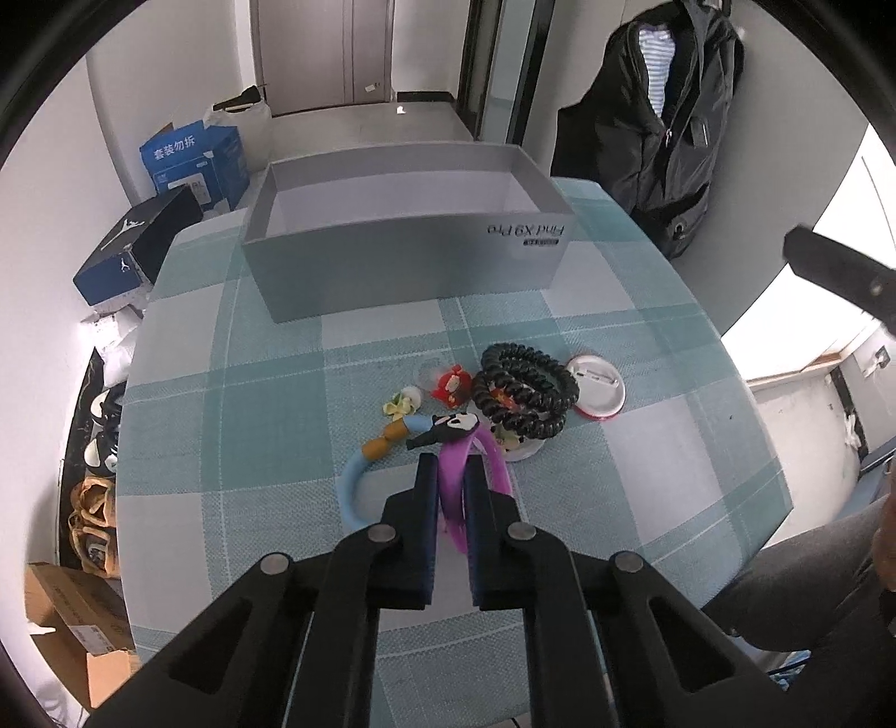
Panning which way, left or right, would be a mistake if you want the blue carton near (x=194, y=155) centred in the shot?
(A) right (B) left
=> A
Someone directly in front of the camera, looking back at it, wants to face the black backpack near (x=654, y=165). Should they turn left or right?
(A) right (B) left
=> B
